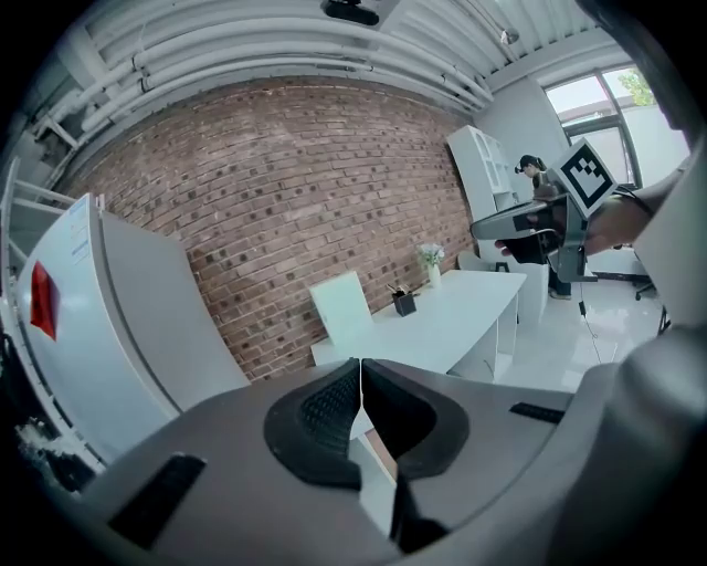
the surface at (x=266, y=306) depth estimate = 778 mm
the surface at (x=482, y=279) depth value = 915 mm
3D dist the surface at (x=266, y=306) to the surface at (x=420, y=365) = 736 mm
